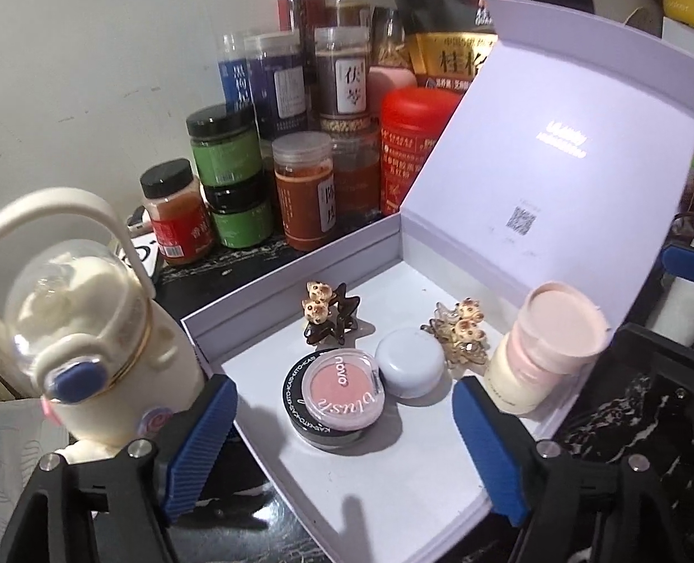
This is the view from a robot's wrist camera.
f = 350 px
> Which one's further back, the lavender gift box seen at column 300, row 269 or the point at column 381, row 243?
the point at column 381, row 243
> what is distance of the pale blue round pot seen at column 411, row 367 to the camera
about 22.5 cm
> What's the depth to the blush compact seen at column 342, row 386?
about 20.7 cm
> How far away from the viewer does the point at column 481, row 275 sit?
about 27.5 cm
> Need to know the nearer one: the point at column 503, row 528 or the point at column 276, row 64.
the point at column 503, row 528
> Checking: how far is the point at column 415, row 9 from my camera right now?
about 31.5 cm
